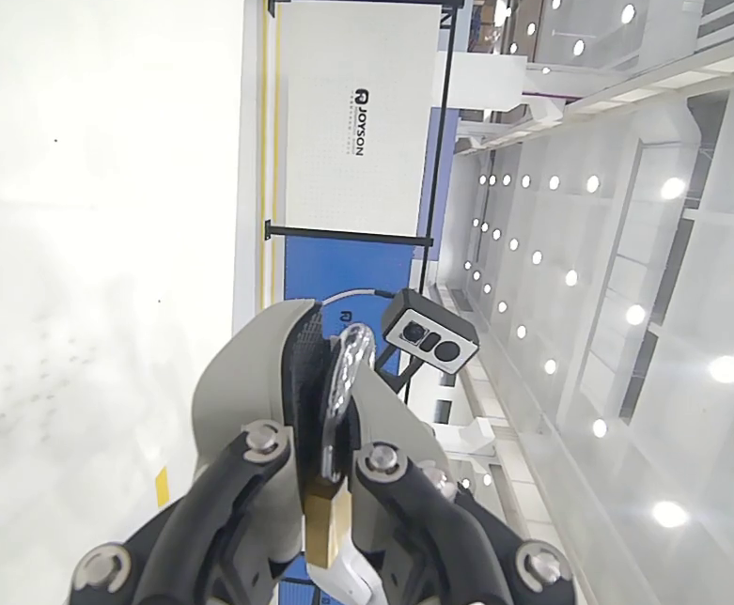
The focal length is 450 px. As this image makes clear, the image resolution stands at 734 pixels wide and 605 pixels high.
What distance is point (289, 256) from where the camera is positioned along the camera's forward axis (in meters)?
3.188

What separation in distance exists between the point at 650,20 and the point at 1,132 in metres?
5.953

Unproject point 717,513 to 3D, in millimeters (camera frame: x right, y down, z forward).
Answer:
(3033, 1807, 3763)

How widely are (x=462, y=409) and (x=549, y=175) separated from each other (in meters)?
3.698

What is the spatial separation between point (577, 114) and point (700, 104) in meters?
1.435

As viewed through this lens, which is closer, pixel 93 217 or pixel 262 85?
pixel 93 217

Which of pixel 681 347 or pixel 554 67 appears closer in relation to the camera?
pixel 681 347

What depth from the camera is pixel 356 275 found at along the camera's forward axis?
314.4 centimetres

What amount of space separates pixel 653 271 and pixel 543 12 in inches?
159.29

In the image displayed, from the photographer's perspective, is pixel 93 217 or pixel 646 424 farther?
pixel 646 424

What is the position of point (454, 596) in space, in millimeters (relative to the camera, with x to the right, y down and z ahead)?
(13, 44, 64)

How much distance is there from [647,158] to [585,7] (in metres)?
2.167

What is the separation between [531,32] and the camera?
663.7 cm

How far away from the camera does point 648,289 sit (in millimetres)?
4824

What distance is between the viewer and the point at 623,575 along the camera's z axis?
4527 mm

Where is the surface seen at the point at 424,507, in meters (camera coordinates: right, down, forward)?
(0.011, 0.038, 0.080)

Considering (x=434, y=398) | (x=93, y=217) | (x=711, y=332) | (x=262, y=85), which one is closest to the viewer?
(x=93, y=217)

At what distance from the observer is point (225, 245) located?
24.90 inches

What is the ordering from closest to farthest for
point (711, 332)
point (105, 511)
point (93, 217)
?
1. point (93, 217)
2. point (105, 511)
3. point (711, 332)

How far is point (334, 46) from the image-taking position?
2.763 m

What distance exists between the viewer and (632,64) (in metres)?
4.868

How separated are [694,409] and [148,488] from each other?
5.012 meters

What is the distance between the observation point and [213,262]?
59.4 cm
